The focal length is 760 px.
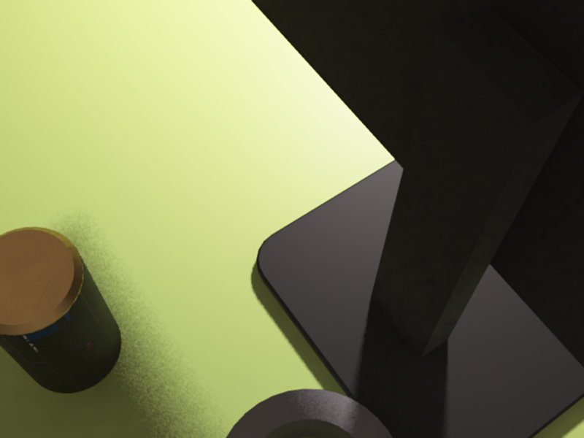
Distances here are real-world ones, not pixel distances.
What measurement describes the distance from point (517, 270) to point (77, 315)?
0.24m

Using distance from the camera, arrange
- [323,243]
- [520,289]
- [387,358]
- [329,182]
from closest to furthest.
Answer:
[520,289] → [387,358] → [323,243] → [329,182]

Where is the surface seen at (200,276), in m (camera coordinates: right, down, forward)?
(-0.067, 0.042, 0.553)

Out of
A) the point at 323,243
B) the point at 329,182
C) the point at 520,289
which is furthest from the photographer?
the point at 329,182

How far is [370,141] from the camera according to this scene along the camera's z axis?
61.2cm

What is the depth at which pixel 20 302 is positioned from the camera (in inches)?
16.19

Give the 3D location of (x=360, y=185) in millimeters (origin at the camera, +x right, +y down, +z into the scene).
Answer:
(52, -26, 580)

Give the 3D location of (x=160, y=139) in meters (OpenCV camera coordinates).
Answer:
(-0.106, -0.065, 0.612)

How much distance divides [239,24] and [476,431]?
15.61 inches

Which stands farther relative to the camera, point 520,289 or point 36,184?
point 36,184

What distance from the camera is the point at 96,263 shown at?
0.56 meters

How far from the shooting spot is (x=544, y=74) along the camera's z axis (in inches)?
11.36

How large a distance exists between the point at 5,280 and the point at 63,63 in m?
0.29

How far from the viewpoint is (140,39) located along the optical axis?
662 mm

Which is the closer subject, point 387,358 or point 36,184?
point 387,358

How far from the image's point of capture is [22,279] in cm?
41.8

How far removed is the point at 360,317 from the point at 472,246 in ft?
0.57

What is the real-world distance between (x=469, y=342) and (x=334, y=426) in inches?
4.76

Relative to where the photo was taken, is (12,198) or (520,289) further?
(12,198)

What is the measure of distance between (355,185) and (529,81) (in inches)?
11.71

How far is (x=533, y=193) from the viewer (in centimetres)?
34.8

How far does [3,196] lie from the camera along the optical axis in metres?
0.58

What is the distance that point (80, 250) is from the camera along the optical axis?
563 millimetres
